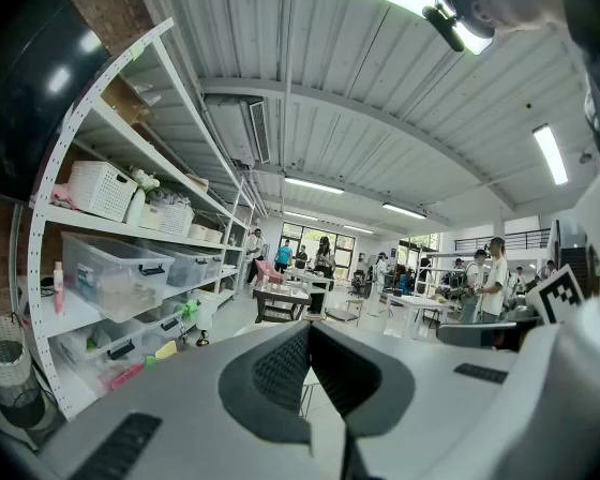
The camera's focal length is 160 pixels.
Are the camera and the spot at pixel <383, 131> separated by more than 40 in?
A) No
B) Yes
B
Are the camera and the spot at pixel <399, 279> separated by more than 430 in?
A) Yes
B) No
B
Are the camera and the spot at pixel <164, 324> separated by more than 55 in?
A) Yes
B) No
B
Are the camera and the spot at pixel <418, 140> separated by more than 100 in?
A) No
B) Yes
A
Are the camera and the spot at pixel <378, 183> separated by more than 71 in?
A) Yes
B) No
A
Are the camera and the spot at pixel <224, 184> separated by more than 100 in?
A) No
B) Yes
A
